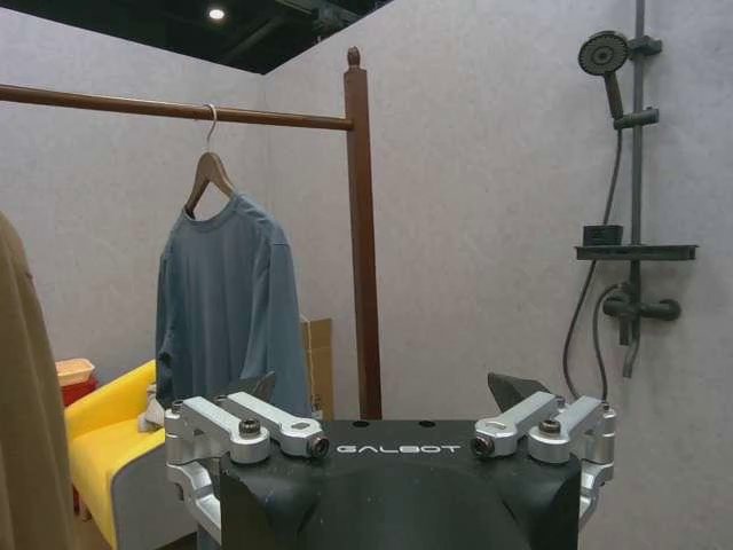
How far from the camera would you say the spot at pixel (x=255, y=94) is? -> Looks like 2.114 meters.
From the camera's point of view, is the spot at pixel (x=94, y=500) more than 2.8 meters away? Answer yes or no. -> No
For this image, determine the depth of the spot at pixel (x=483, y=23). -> Maybe 1.288 meters.
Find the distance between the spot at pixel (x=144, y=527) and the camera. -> The depth is 1.126 meters.
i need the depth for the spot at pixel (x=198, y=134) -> 1.937 meters.
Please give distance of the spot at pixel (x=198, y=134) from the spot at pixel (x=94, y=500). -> I'd say 1.571 meters.
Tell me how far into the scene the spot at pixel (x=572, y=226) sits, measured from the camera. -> That's 1.136 meters.
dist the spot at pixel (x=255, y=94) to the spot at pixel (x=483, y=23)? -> Roughly 1.286 meters in a straight line.
